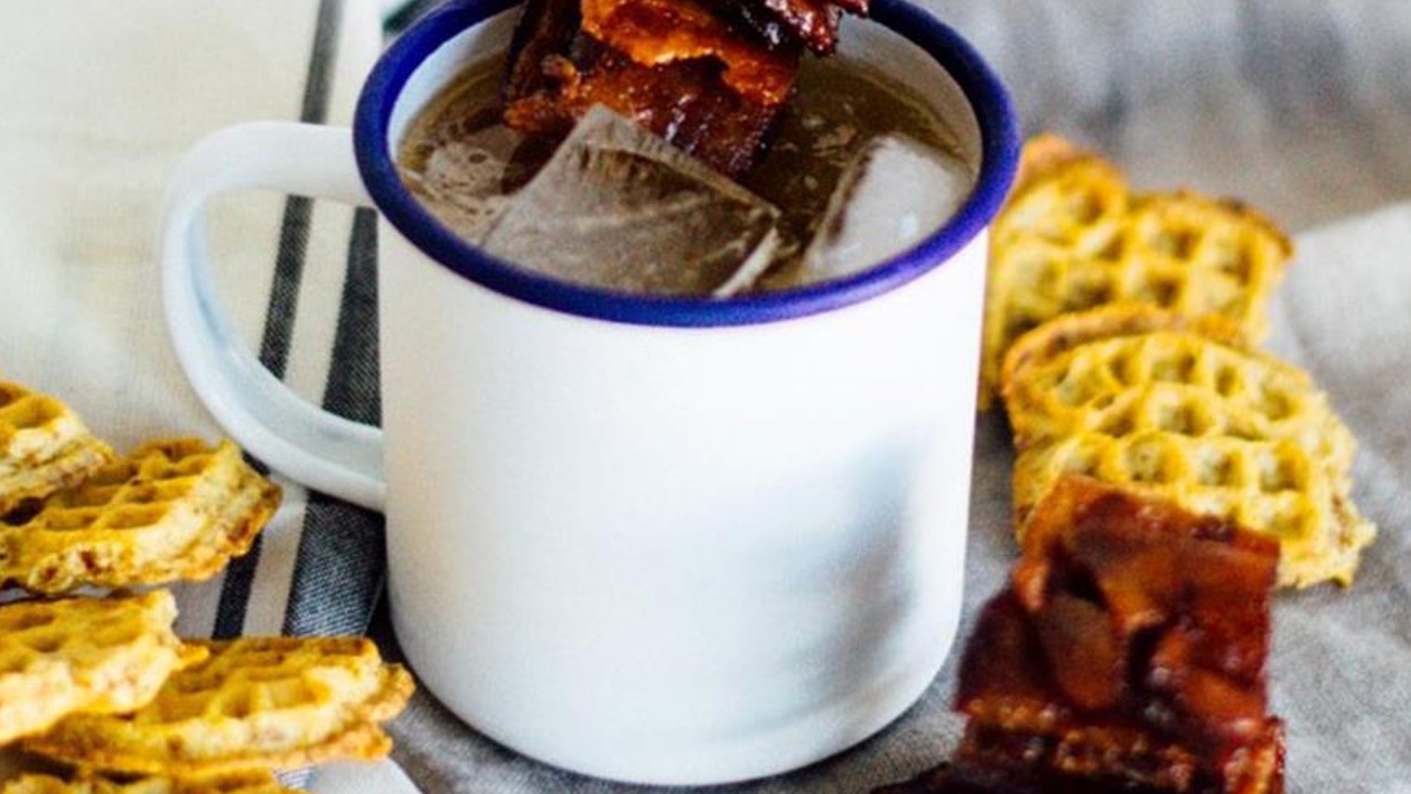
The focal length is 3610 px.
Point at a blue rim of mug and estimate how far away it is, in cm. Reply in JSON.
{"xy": [670, 306], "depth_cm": 43.9}
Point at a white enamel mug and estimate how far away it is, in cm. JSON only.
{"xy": [635, 446], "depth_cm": 45.3}
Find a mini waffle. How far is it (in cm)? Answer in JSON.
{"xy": [246, 711], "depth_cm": 45.7}
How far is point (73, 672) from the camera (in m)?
0.44
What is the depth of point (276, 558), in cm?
51.3
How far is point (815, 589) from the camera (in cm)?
47.1
